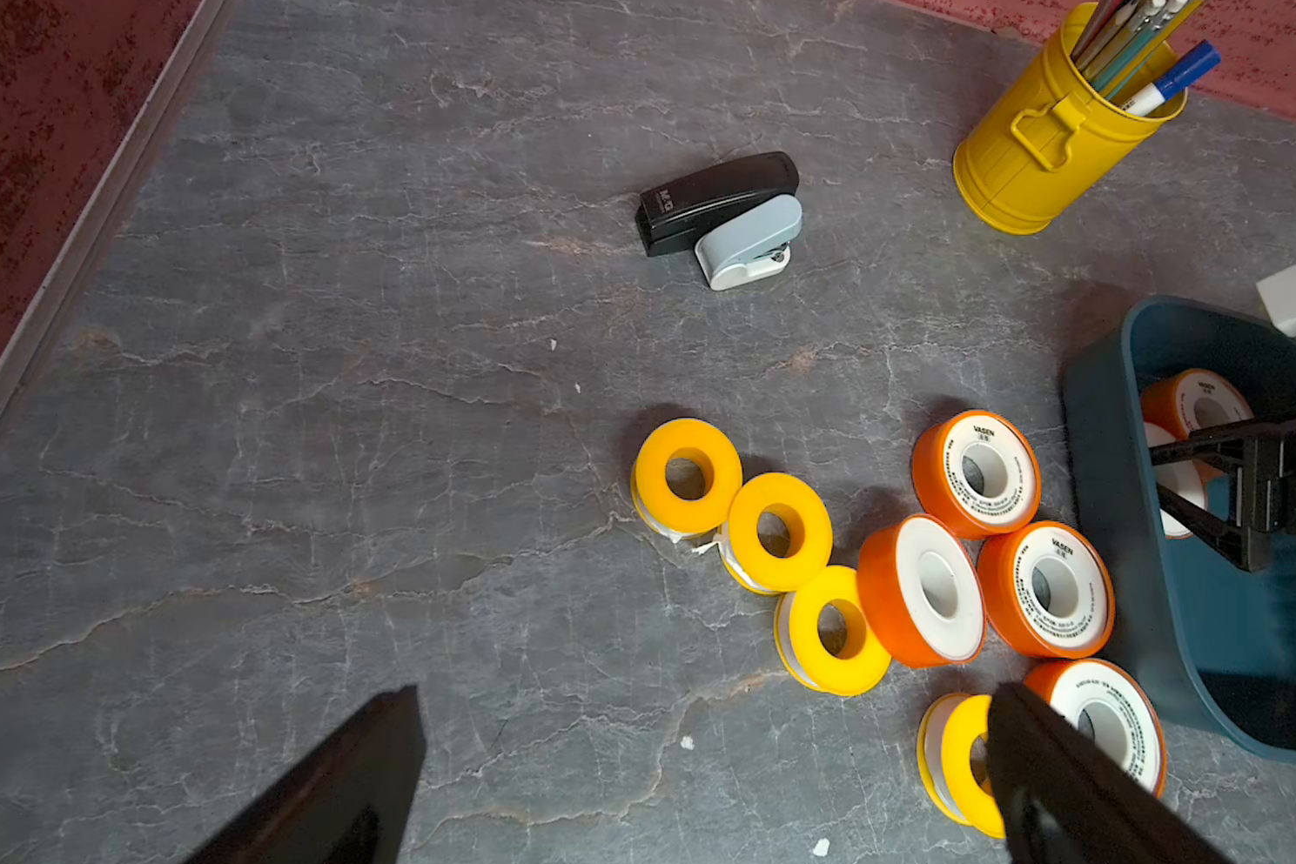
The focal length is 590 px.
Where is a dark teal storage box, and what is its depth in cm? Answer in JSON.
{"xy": [1283, 661], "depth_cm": 37.3}
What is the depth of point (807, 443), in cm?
35.9
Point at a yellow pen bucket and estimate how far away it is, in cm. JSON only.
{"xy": [1050, 139], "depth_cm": 38.5}
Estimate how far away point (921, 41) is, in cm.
51.6
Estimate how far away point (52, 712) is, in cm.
24.1
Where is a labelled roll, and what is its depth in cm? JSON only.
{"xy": [917, 581], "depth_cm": 29.9}
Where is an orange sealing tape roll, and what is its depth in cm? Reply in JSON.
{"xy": [976, 462], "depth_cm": 37.7}
